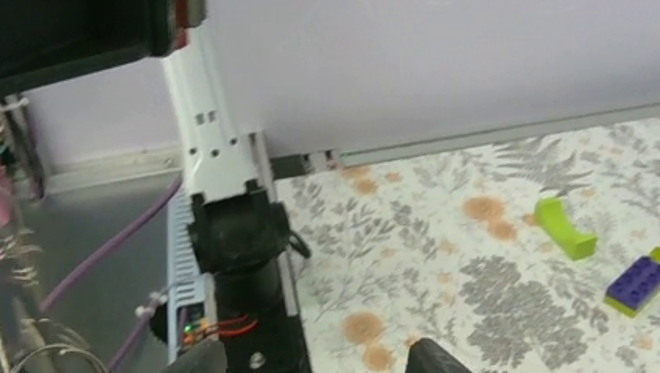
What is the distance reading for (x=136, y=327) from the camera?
2.166ft

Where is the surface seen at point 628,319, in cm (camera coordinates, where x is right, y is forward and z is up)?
(28.1, 62.6, -12.6)

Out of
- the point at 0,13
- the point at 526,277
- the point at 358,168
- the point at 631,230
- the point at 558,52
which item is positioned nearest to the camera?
the point at 0,13

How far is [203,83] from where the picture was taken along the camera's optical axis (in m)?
0.551

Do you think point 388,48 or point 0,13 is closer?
point 0,13

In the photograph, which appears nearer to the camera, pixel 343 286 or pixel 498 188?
pixel 343 286

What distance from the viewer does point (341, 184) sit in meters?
0.824

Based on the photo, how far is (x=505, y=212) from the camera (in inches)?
29.99

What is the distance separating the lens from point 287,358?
2.002ft

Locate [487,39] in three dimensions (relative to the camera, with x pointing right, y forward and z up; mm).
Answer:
(203, 899, 186)

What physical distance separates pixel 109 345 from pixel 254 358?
15.0 centimetres

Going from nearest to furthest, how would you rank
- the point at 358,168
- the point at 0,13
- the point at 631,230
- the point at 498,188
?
the point at 0,13 < the point at 631,230 < the point at 498,188 < the point at 358,168

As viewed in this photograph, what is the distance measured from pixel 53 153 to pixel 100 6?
2.552 feet

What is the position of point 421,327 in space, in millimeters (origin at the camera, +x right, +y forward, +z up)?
(87, 635, -135)

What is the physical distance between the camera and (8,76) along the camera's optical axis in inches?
5.60

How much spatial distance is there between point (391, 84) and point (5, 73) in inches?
31.17

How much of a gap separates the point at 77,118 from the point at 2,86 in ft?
2.515

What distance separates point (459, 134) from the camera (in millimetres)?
977

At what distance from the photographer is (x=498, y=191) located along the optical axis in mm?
790

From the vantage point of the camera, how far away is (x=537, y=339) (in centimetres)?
61.3

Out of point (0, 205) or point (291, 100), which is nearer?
point (0, 205)

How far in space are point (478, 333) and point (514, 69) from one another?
0.439 meters

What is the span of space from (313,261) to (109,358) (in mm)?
230
